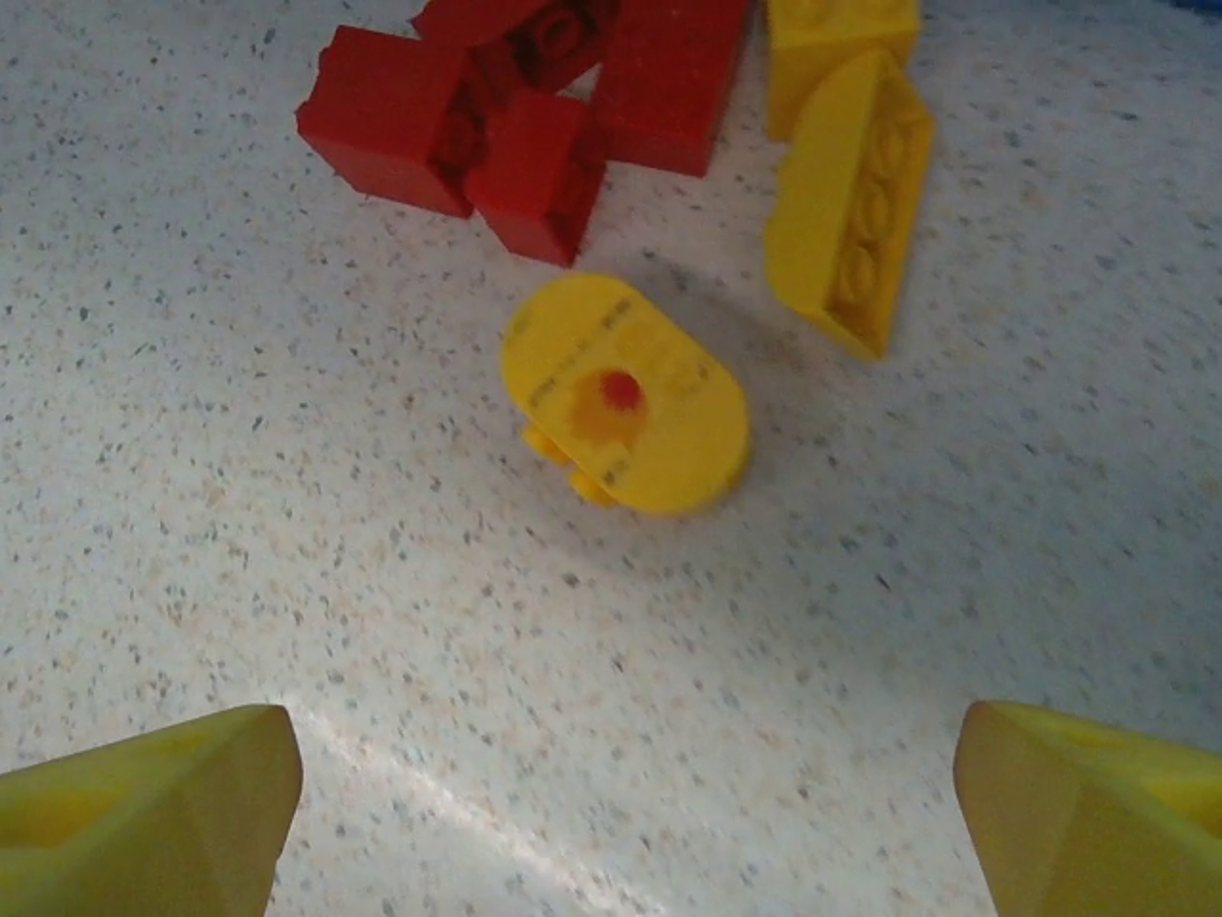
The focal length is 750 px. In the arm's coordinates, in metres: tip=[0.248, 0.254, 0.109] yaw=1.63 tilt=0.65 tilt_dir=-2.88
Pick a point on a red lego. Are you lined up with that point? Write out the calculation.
Red lego: pixel (676, 48)
Spot straight below the gripper: (683, 671)
Error right in the image ≈ 0.004 m
Error up in the image ≈ 0.156 m
Image right, in the arm's axes = (cos(yaw), sin(yaw)) = (cos(1.63), sin(1.63)) = (-0.059, 0.998)
Image up, in the arm's axes = (-sin(yaw), cos(yaw)) = (-0.998, -0.059)
Move = error right · image right + error up · image up = 0.004 · (-0.059, 0.998) + 0.156 · (-0.998, -0.059) = (-0.156, -0.005) m
Target = tip + move = (0.248, 0.254) + (-0.156, -0.005) = (0.092, 0.249) m
Distance to move = √((-0.156)² + (-0.005)²) = 0.156 m
Lined up (within 0.02 m)? 0.156 ≥ 0.02, so no
